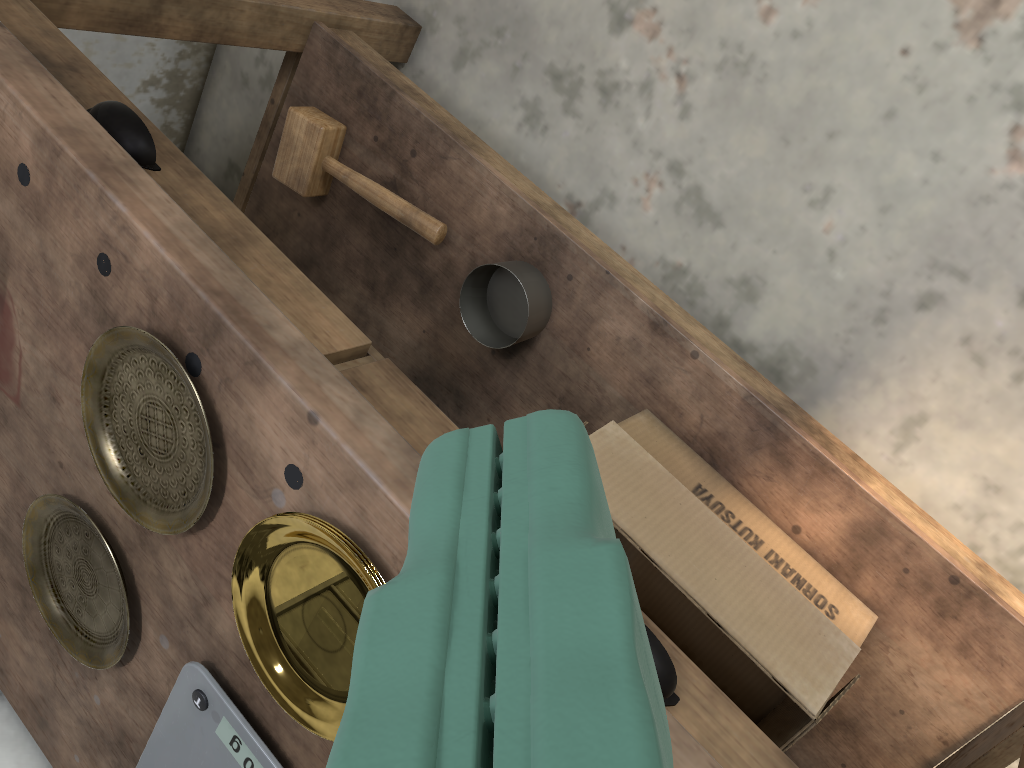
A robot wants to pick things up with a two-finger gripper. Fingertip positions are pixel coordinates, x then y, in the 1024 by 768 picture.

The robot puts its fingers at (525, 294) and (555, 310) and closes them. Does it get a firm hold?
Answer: Yes

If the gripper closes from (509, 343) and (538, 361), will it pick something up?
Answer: No

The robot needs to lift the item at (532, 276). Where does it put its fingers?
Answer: [[525, 307], [556, 297]]

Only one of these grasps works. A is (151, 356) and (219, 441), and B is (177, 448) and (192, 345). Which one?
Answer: B

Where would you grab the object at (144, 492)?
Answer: [[164, 436], [171, 329]]

